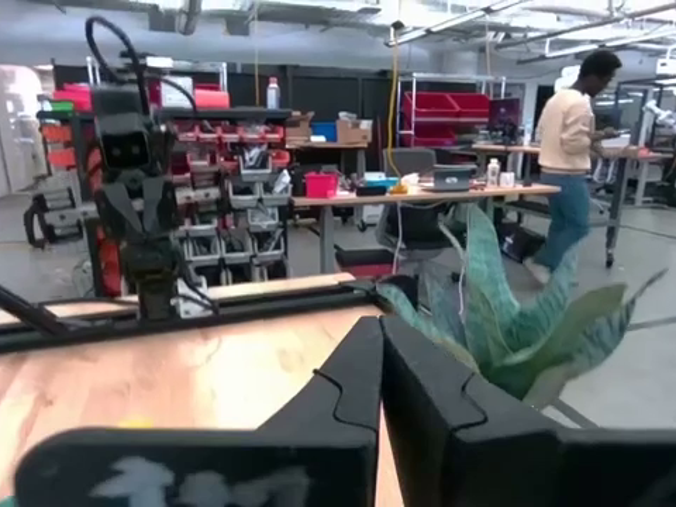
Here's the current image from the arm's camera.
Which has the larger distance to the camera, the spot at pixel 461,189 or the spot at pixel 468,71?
the spot at pixel 468,71

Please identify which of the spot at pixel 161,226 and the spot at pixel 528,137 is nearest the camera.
the spot at pixel 161,226

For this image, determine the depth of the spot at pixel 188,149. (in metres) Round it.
2.1 m

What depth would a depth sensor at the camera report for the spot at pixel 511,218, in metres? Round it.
4.0 m

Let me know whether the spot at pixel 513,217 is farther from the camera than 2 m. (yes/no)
yes

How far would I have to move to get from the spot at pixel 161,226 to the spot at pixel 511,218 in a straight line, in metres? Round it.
3.9 m

